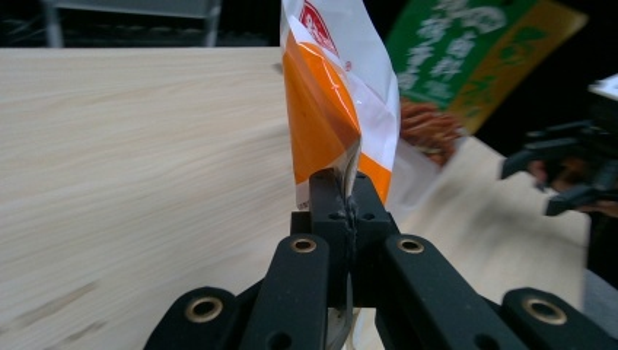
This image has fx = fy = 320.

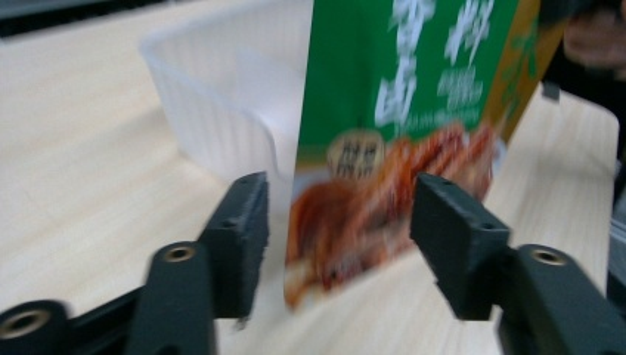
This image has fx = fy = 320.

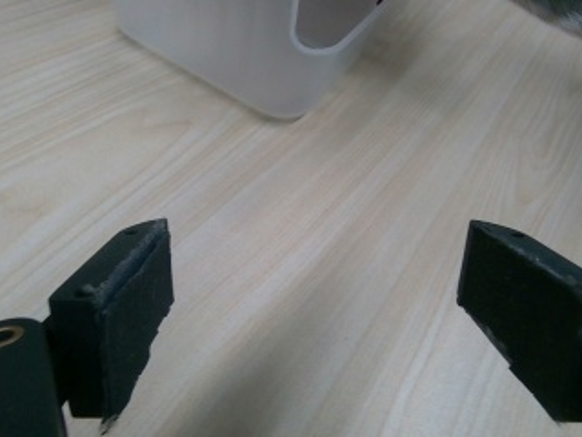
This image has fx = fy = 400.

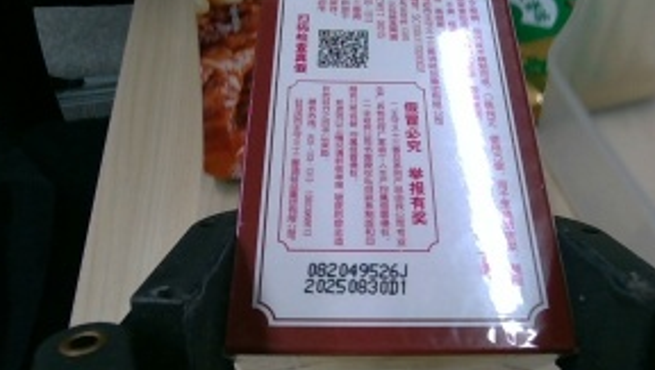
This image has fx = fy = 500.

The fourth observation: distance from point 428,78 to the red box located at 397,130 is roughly 1.5 cm
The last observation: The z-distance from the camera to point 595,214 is 19.0 cm.
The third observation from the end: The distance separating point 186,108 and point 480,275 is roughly 20.0 cm.
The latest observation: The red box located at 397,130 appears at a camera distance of 9.5 cm.
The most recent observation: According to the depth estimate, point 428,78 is 10.1 cm from the camera.
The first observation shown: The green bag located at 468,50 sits 30.5 cm from the camera.
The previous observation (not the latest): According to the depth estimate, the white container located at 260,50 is 18.0 cm from the camera.
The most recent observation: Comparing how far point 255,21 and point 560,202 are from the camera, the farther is point 255,21.
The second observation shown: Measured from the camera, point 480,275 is 7.0 cm away.
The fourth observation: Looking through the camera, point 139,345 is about 6.7 cm away.
